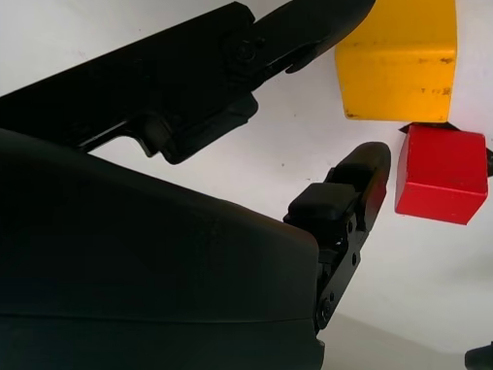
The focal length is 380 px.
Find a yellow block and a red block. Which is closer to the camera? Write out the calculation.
Yellow block: at (395, 62), depth ≈ 15.8 cm
Red block: at (443, 162), depth ≈ 23.9 cm
Comparison: 15.8 < 23.9
Closer to the camera: yellow block
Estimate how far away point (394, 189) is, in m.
0.34
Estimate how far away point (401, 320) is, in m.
0.74
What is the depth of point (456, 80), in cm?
22.0
